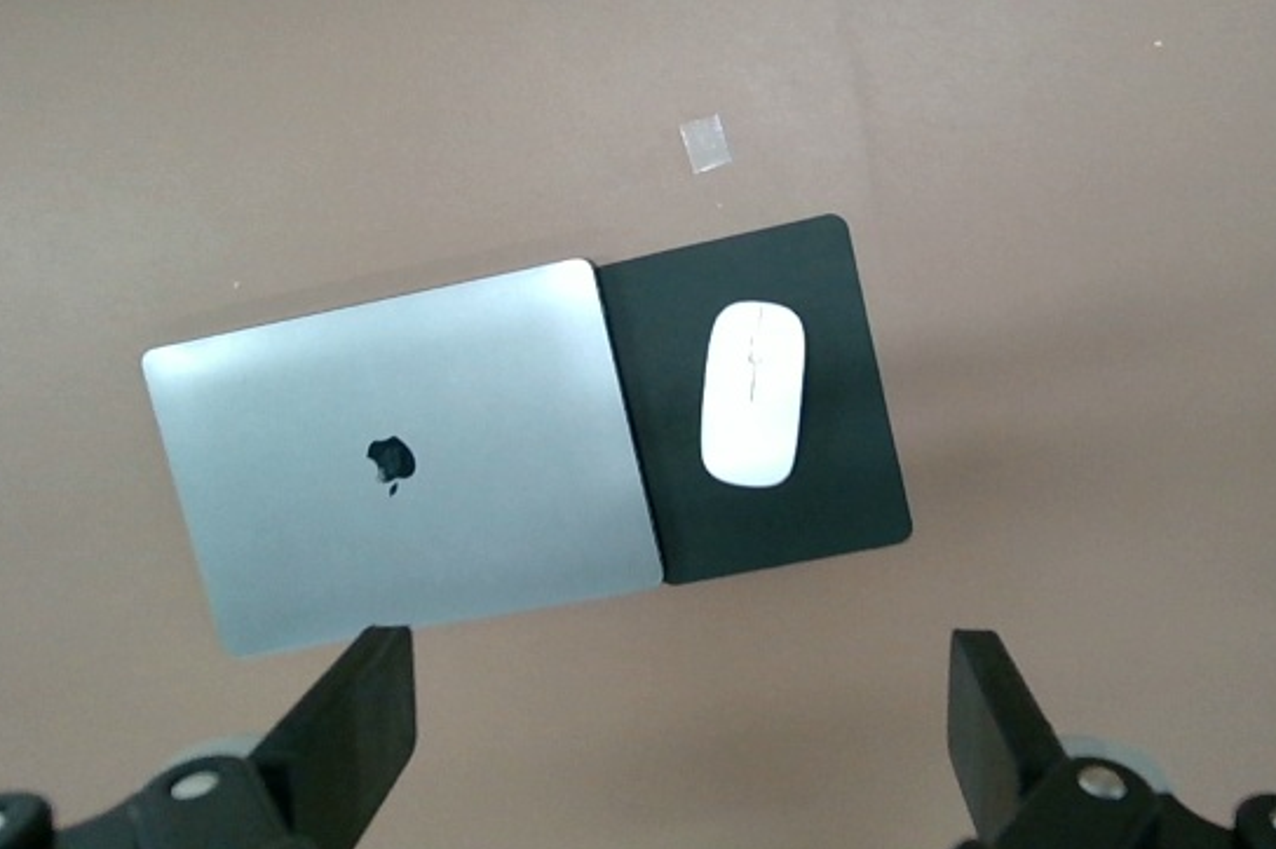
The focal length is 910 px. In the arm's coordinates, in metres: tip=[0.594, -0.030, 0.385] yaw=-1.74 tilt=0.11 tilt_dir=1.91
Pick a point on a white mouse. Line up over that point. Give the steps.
White mouse: pixel (758, 343)
Going straight down, the gripper lands at: (787, 319)
Gap right in the image: about -0.018 m
Gap up in the image: about -0.015 m
Image right, in the arm's axes = (cos(yaw), sin(yaw)) = (cos(-1.74), sin(-1.74)) = (-0.168, -0.986)
Image up, in the arm's axes = (-sin(yaw), cos(yaw)) = (0.986, -0.168)
Move = gap right * image right + gap up * image up = -0.018 * (-0.168, -0.986) + (-0.015) * (0.986, -0.168) = (-0.012, 0.020) m
Target = tip + move = (0.594, -0.030) + (-0.012, 0.020) = (0.582, -0.010) m
Length of the move = sqrt((-0.012)^2 + 0.020^2) = 0.023 m
Lined up to begin with (within 0.02 m)? 0.023 >= 0.02, so no
